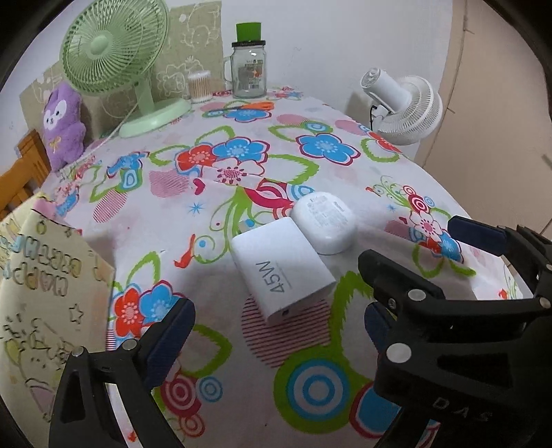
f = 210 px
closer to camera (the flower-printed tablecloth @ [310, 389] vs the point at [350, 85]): flower-printed tablecloth @ [310, 389]
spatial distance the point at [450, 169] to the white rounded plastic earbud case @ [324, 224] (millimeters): 1173
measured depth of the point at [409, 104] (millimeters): 469
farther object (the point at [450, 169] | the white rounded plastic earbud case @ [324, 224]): point at [450, 169]
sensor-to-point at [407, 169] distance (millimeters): 234
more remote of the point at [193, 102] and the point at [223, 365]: point at [193, 102]
